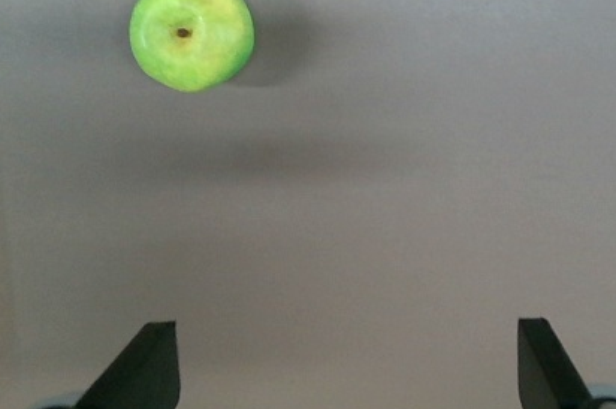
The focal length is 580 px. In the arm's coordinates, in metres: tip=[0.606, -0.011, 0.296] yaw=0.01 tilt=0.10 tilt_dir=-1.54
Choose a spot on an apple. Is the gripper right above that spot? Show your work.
Apple: pixel (192, 32)
Going straight down, the gripper lands at: (367, 116)
Gap right in the picture ~ -0.111 m
Gap up in the picture ~ 0.071 m
Picture right, in the arm's axes = (cos(yaw), sin(yaw)) = (cos(0.01), sin(0.01)) = (1.000, 0.010)
Picture up, in the arm's axes = (-sin(yaw), cos(yaw)) = (-0.010, 1.000)
Move = gap right * picture right + gap up * picture up = -0.111 * (1.000, 0.010) + 0.071 * (-0.010, 1.000) = (-0.112, 0.070) m
Target = tip + move = (0.606, -0.011) + (-0.112, 0.070) = (0.494, 0.059) m
Distance to move = sqrt((-0.112)**2 + 0.070**2) = 0.132 m
Lined up (within 0.02 m)? 0.132 >= 0.02, so no
